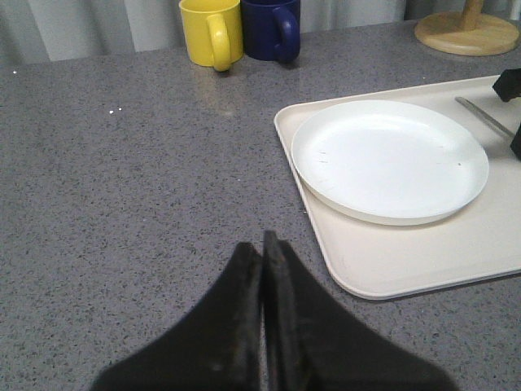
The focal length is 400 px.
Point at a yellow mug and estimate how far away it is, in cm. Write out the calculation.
Location: (212, 28)
Edges: (184, 36), (241, 33)
Span in pixels = sqrt((241 - 184)^2 + (36 - 33)^2) = 57 px
Actual span ≈ 8.3 cm
Depth = focal length * actual span / span in pixels = 400 * 8.3 / 57 = 58.2 cm
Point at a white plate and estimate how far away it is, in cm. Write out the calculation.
Location: (387, 162)
Edges: (292, 149), (487, 176)
Span in pixels = sqrt((487 - 292)^2 + (176 - 149)^2) = 197 px
Actual span ≈ 18.1 cm
Depth = focal length * actual span / span in pixels = 400 * 18.1 / 197 = 36.8 cm
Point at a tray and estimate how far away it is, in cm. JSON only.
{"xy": [378, 262], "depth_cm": 31.8}
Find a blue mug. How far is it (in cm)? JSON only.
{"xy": [270, 20], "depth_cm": 55.6}
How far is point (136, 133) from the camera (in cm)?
47.1
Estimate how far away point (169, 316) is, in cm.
29.3
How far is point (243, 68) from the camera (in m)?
0.59
